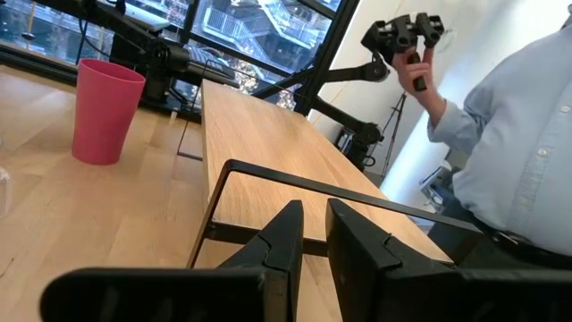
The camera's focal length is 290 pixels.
(1) How much farther from the viewer is the spot at 128,201 than the spot at 328,230? Give it in cm.
Solution: 26.3 centimeters
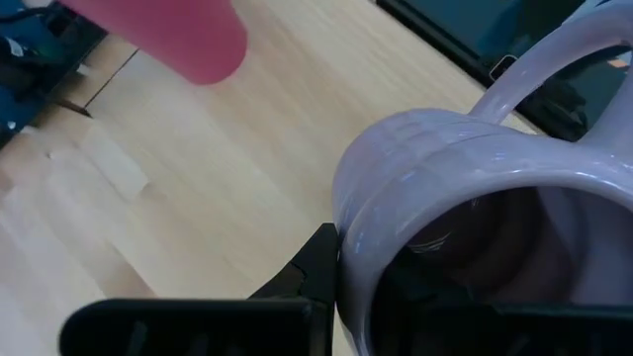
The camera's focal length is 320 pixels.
(2) How much farther from the viewer is the spot at 44,119 than the spot at 306,133? Give it in cm.
Solution: 5.7 centimeters
